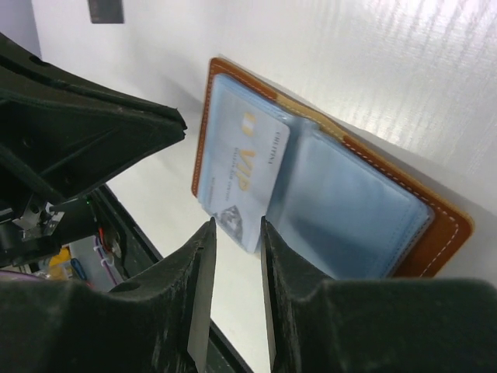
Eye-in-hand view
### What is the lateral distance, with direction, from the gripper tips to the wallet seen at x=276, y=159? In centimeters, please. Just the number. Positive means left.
-1.9

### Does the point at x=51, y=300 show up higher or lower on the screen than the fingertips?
lower

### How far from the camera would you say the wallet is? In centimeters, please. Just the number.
15.3

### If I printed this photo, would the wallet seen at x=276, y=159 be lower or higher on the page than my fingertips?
higher

